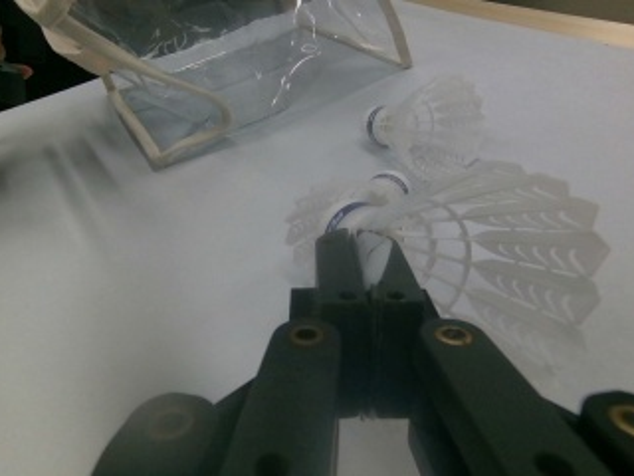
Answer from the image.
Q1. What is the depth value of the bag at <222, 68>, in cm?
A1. 46.7 cm.

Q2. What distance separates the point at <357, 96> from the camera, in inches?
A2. 14.5 in.

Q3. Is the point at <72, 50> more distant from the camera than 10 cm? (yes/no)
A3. Yes.

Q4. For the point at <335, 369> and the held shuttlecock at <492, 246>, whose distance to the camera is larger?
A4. The held shuttlecock at <492, 246>.

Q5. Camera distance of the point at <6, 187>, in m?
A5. 0.356 m.

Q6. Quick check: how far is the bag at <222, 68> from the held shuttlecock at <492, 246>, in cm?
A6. 40.2 cm.

